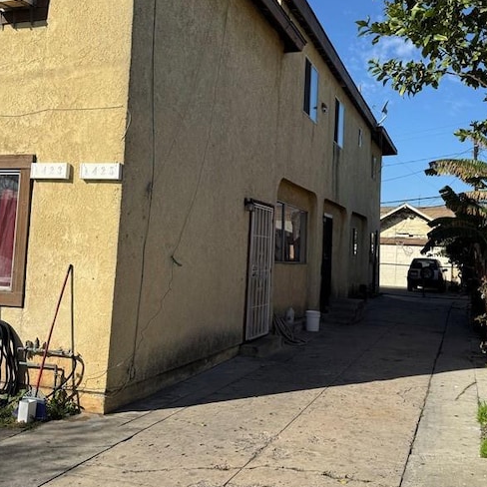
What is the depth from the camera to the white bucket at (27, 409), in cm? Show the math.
Opposite edges: (26, 396), (26, 424)
Actual size parallel to the image plane ≈ 27.3 cm
Size in the image = 424 − 396 = 28 px
Focal length ≈ 610 px
Distance from the camera = focal length × actual size / size in the image = 610 × 27.3 / 28 = 594.8 cm
